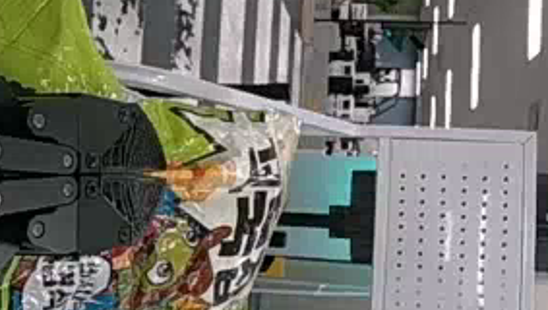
**Find the depth of the spot at [471, 194]. Measure in millimetres. Just the number.**
506

**Give me the depth of the spot at [519, 274]. Measure in millimetres. Just the number.**
493

**Next, the distance between the spot at [521, 239] and the spot at [519, 274]. Measure in millimetres. Just the number.**
44

**Depth to the spot at [496, 181], please. Measure in millimetres. Just the number.**
502

**Estimate the camera's range to the spot at [516, 167]. Measure in millimetres. Just the number.**
499

**Less than 200 mm from the camera: is that where the spot at [521, 239] is? Reply YES or NO.**
NO.

**How far are the spot at [516, 167] and the spot at [496, 181] from each other, in millimetres? Just the number.**
29

